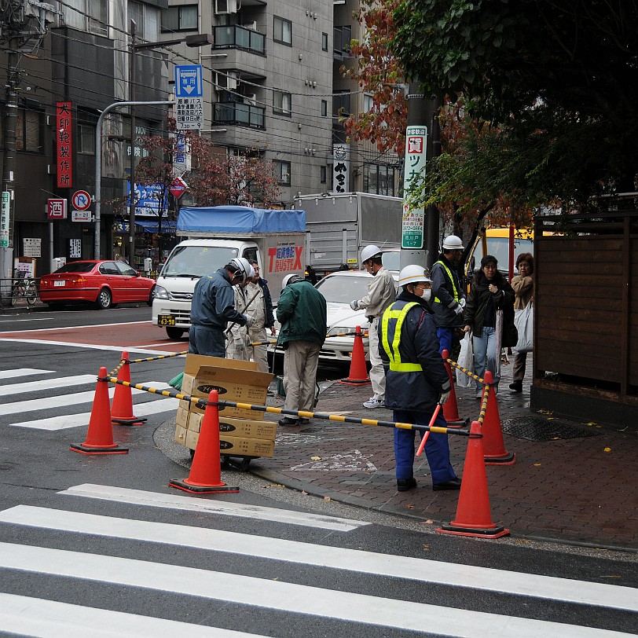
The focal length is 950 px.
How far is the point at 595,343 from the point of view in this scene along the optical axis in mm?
10938

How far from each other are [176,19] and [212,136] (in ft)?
22.7

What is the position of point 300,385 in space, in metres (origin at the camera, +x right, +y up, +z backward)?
(-0.22, -0.79, -11.25)

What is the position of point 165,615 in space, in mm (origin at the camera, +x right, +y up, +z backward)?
(-820, -1584, -5055)

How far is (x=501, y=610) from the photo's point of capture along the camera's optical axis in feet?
17.3

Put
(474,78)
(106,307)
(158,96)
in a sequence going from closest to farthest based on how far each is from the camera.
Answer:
(474,78), (106,307), (158,96)

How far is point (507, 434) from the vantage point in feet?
34.6

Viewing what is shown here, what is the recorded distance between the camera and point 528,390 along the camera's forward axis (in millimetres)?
14039

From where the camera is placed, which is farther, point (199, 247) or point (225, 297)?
point (199, 247)

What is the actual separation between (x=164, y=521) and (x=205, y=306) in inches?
165

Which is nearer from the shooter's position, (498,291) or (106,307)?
(498,291)

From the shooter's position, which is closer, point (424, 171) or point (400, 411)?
point (400, 411)

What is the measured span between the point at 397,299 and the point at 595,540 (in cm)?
259

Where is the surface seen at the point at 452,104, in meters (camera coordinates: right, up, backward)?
(2.43, 3.88, -17.17)

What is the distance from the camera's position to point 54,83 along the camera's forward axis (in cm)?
3809

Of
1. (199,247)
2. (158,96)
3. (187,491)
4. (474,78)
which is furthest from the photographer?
(158,96)

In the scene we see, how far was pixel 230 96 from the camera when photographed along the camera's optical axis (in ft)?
163

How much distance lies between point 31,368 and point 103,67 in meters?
28.1

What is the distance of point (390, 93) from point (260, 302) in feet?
23.8

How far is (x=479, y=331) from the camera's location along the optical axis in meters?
12.4

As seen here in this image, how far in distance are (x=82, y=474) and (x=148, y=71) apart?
124 ft

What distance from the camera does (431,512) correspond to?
749 cm

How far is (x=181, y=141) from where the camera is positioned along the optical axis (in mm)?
43344
